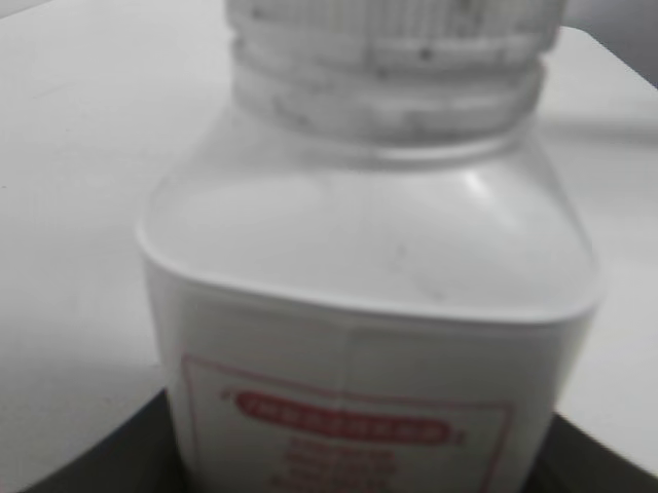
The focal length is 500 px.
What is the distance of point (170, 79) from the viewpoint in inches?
13.76

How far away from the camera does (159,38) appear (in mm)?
431

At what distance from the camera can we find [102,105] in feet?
1.006

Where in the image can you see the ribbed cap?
(391, 41)

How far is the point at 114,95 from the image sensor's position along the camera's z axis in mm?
321

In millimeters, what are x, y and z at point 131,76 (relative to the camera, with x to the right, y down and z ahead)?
(-136, -105, 350)

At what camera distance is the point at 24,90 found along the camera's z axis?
320 mm

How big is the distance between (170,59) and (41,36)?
0.123m

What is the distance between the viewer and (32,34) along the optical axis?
42.1 centimetres

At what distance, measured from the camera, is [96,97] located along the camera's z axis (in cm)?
31.7

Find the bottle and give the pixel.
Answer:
(371,309)

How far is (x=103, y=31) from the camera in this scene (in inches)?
17.31

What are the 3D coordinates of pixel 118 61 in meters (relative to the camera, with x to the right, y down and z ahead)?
(-0.155, -0.125, 0.377)
